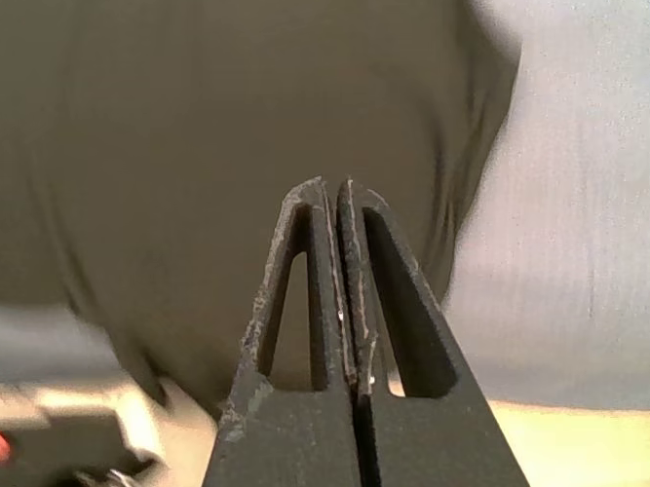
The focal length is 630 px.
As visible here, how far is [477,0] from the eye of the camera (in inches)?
13.92

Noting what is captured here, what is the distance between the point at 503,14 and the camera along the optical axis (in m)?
0.354

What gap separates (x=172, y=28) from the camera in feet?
1.149

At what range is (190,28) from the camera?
0.351 m

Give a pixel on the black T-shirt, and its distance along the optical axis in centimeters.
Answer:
[40, 83], 34.3 centimeters

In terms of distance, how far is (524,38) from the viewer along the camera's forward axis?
1.150ft

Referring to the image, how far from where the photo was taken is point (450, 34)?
34.9cm

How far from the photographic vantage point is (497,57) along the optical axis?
352mm
